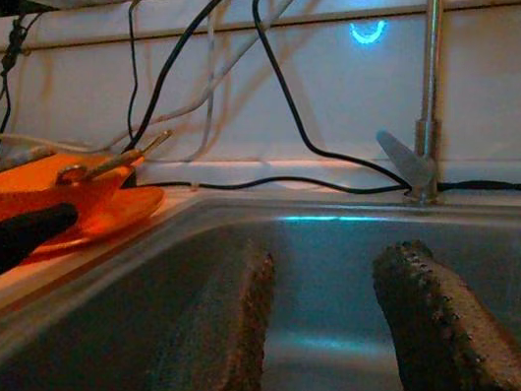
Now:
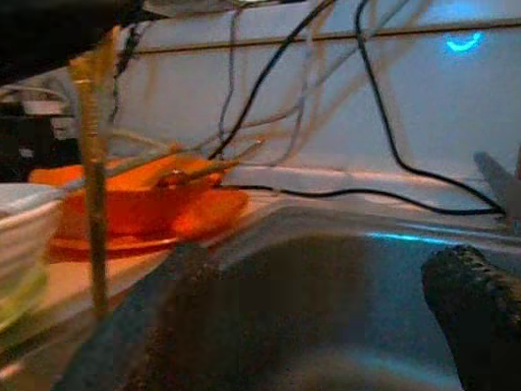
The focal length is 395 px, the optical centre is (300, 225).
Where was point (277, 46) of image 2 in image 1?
[179, 37]
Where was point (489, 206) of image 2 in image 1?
[396, 182]
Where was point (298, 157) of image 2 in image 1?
[213, 150]
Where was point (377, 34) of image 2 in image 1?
[279, 24]
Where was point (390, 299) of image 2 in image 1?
[314, 279]
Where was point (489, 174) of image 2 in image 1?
[392, 153]
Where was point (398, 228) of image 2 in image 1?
[317, 210]
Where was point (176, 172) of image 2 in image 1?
[76, 167]
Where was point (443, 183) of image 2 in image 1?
[354, 164]
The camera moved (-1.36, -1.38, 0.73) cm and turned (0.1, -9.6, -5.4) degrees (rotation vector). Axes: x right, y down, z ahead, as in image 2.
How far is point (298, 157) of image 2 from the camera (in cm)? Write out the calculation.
In image 1: (213, 150)
Lens distortion: small
Corrected for the turn = (213, 150) rotated by (-0.1, 9.6, 5.4) degrees = (288, 148)
Parallax in x = 288 − 298 = -10 px
Pixels from centre = 288 − 300 = -12 px
Depth = (focal length × move right − pixels from centre × move ahead) / parallax = (395 × (-1.36) − (-12) × 0.73) / (-10) = (-537.2 − (-8.76)) / (-10) = -528.44 / (-10) = 52.8 cm
